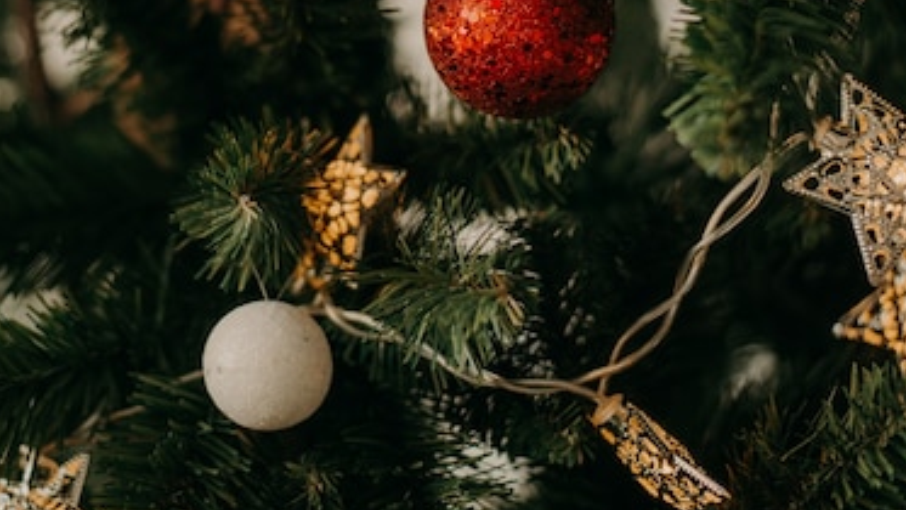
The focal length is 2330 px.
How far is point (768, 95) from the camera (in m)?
0.639
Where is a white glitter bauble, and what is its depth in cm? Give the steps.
Location: (268, 365)
Endpoints: (253, 302), (280, 428)
Span in pixels = sqrt((280 - 253)**2 + (428 - 302)**2) = 129 px
Physical span ~ 3.9 cm
Depth = focal length * physical span / span in pixels = 2330 * 3.9 / 129 = 70.4 cm
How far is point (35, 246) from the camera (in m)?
0.823
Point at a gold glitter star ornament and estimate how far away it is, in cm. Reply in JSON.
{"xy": [892, 173], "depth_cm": 68.2}
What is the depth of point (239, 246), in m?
0.713
